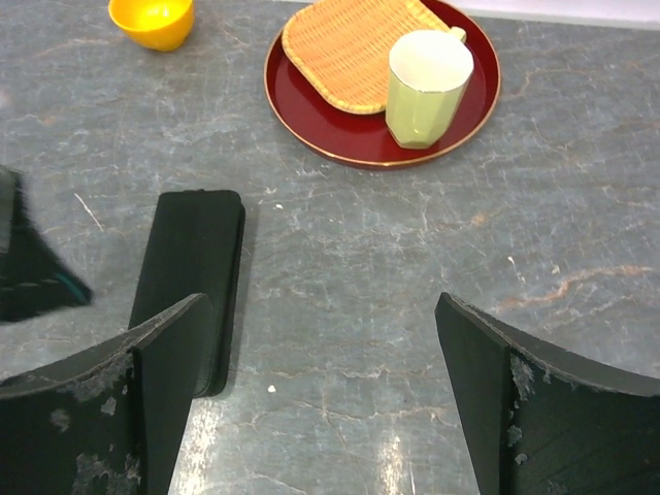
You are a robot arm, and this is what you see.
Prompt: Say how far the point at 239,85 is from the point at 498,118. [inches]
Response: About 13.6 in.

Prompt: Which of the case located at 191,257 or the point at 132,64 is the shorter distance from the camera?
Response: The case located at 191,257.

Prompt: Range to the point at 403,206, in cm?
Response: About 46.8 cm.

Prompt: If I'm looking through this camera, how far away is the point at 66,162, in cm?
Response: About 51.2 cm.

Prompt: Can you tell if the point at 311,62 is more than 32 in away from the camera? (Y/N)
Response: N.

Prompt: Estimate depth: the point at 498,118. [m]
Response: About 0.512 m.

